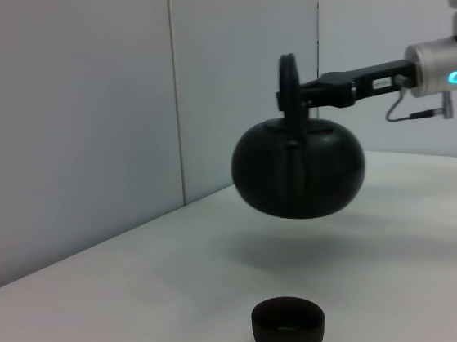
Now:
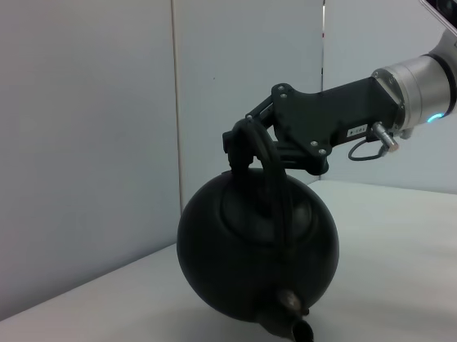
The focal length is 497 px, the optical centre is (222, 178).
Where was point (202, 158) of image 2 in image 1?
[203, 127]
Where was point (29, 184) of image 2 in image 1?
[40, 152]
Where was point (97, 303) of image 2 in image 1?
[109, 260]
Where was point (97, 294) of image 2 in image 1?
[108, 253]
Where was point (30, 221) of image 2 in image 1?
[43, 187]
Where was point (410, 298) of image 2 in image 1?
[399, 247]
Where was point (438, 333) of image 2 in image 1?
[422, 275]
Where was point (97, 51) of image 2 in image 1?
[98, 25]
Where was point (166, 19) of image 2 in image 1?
out of view
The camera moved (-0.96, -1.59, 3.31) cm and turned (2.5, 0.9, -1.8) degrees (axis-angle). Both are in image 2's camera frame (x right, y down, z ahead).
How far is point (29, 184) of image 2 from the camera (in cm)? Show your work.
Match in image 1: (40, 152)
Lens distortion: small
Without the rotation = (40, 152) rotated by (-2.5, -0.9, 1.8) degrees = (32, 168)
Parallax in y = 168 - 184 = -16 px
Pixels from centre = 168 - 178 = -10 px
Depth = (focal length · move down - pixels from centre · move ahead) / parallax = (497 · (-1.59) - (-10) · 3.31) / (-16) = (-790.23 - (-33.1)) / (-16) = -757.13 / (-16) = 47.3 cm
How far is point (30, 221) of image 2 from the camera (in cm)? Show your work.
Match in image 1: (43, 187)
Lens distortion: small
Without the rotation = (43, 187) rotated by (-2.5, -0.9, 1.8) degrees = (33, 203)
Parallax in y = 203 - 221 = -18 px
Pixels from centre = 203 - 178 = 25 px
Depth = (focal length · move down - pixels from centre · move ahead) / parallax = (497 · (-1.59) - 25 · 3.31) / (-18) = (-790.23 - 82.75) / (-18) = -872.98 / (-18) = 48.5 cm
